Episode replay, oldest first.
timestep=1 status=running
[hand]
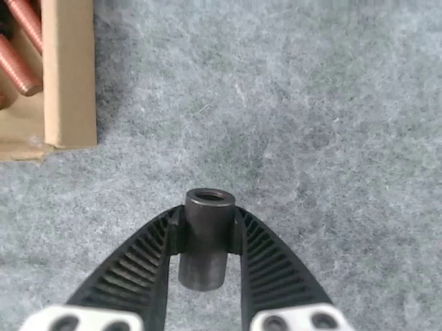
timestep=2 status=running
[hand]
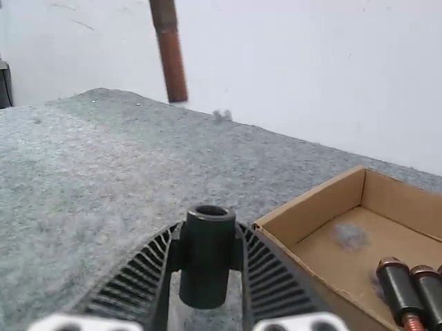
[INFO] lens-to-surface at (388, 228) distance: 10.6 inches.
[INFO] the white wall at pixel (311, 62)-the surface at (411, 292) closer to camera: The surface at (411, 292).
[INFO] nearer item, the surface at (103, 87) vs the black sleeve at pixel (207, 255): The black sleeve at pixel (207, 255).
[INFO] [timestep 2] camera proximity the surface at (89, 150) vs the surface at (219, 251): The surface at (219, 251).
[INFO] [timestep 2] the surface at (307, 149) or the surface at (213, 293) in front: The surface at (213, 293).
